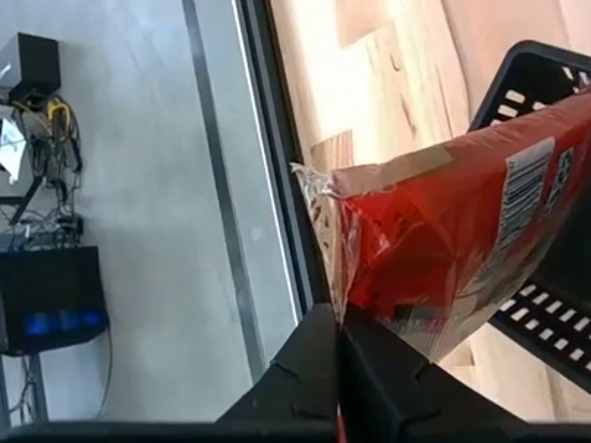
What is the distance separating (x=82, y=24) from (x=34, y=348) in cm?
171.5

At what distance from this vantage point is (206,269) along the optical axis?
1914 mm

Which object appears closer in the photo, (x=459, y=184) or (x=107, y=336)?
(x=459, y=184)

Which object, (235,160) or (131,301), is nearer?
(235,160)

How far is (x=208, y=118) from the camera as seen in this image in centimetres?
187.3

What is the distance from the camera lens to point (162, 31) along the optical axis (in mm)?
2077

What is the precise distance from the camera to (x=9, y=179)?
3078 millimetres

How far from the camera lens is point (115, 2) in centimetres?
234.5

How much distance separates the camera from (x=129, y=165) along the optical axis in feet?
7.545

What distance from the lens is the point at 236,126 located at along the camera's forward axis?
175.7cm

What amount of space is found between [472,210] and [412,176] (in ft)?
0.056

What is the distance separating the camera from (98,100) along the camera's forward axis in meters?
2.497

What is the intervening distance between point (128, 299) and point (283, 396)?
2.472m

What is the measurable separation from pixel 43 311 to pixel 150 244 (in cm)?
62.6

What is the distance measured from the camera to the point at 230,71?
5.819ft

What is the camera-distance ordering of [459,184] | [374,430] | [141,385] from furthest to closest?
1. [141,385]
2. [459,184]
3. [374,430]

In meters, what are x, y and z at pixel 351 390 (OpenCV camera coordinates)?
(0.010, 0.030, 0.083)

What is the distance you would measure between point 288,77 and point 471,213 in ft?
0.933

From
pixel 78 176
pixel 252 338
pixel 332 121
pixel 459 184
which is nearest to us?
pixel 459 184

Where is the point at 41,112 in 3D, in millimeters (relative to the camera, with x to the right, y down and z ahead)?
(-1566, -673, 2928)

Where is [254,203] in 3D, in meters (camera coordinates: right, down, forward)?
(-0.147, -0.064, 1.708)

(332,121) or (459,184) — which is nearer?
(459,184)

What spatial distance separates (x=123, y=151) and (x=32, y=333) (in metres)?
0.962
